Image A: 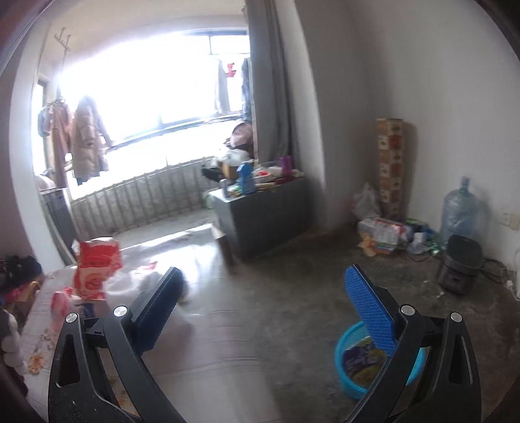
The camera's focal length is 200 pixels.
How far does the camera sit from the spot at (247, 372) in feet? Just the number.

0.7

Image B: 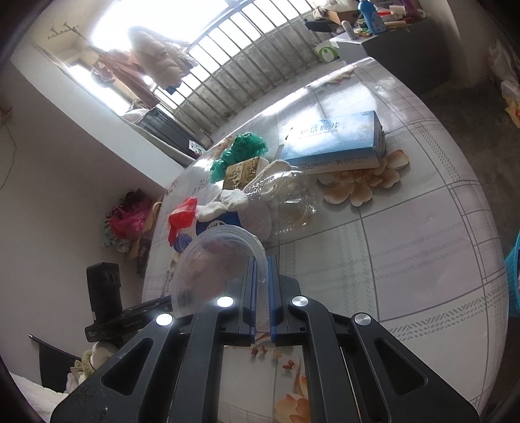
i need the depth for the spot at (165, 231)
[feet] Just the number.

1.7

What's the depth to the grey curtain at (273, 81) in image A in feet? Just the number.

4.2

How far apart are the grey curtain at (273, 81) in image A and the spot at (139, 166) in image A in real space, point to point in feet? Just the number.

5.9

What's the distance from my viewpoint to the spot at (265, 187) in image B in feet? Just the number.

0.6

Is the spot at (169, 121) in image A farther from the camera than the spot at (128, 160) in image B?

Yes

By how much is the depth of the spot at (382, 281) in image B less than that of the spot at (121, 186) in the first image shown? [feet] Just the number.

6.0

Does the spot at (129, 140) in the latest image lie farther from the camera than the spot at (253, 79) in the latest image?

No

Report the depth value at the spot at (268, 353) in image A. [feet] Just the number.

2.1

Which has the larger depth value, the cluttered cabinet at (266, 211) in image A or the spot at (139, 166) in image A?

spot at (139, 166) in image A

